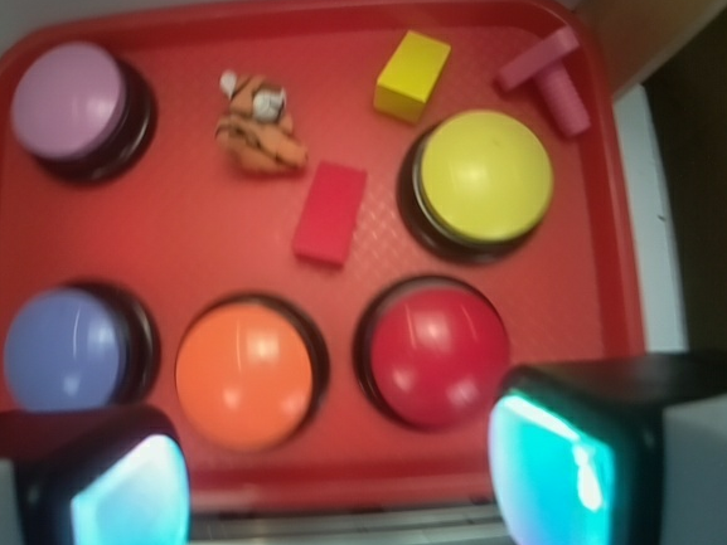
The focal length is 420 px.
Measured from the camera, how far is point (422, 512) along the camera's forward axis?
22.8 centimetres

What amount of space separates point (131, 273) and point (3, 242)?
3.64 inches

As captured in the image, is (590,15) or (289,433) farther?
(590,15)

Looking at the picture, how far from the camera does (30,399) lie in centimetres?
20.5

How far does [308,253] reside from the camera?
0.227m

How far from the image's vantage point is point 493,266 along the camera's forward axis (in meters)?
0.252

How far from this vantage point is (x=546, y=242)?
25.5cm

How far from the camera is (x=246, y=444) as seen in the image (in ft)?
0.684

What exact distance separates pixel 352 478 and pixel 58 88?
0.282 metres

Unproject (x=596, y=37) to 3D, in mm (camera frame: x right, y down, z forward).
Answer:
(147, -148, 255)

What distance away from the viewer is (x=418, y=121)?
0.851 ft

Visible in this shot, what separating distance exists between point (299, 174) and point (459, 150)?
95 mm

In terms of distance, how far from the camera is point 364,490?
0.731 feet

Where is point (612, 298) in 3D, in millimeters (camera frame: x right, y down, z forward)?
(148, 16, 247)

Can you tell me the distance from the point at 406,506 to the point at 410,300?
118 millimetres

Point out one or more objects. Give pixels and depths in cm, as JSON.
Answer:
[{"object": "small plush tiger", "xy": [257, 125], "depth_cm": 22.4}, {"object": "orange button", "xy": [245, 374], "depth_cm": 20.8}, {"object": "red button", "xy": [434, 355], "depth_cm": 21.2}]
